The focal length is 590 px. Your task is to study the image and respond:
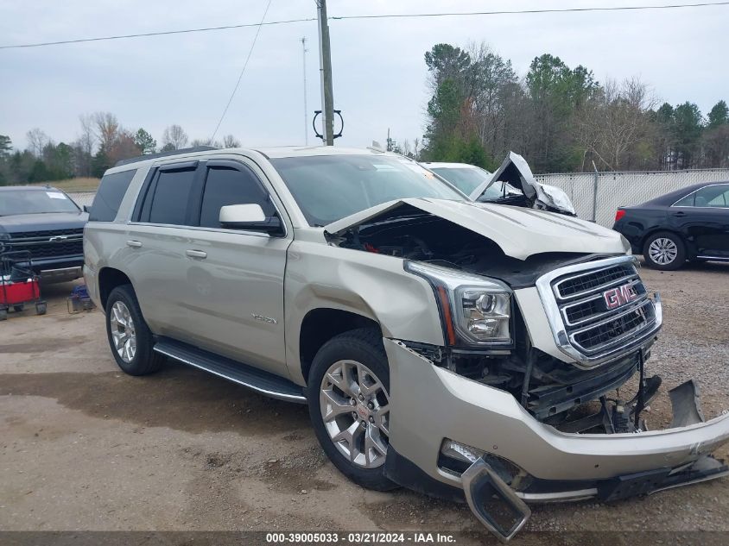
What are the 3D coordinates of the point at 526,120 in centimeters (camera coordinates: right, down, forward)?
(1236, -1167, 4527)

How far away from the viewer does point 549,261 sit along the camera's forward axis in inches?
120

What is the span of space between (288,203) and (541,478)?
225 centimetres

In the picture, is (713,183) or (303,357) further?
(713,183)

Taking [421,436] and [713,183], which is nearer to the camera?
[421,436]

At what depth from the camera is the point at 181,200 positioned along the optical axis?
4.85 meters

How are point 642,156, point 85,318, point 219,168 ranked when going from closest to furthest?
point 219,168 → point 85,318 → point 642,156

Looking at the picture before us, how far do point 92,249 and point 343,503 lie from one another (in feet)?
13.5

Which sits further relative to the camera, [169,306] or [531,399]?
[169,306]

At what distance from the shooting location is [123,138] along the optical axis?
43.3 meters

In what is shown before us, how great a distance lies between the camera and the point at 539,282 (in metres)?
2.80

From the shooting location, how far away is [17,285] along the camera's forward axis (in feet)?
29.4

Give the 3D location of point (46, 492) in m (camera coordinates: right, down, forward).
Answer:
(-1.90, 1.31, 3.55)

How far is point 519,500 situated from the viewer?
8.47 ft

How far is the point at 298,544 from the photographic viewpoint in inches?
116

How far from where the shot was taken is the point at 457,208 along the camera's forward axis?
10.9 ft

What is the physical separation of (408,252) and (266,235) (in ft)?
3.30

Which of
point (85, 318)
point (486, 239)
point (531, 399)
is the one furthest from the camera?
point (85, 318)

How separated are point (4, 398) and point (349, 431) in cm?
373

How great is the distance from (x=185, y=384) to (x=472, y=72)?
49554 millimetres

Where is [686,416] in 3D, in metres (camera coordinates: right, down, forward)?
(1.77, 0.79, 3.26)

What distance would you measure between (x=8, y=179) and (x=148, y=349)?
36.8 meters

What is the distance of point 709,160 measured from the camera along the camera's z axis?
50.5 metres
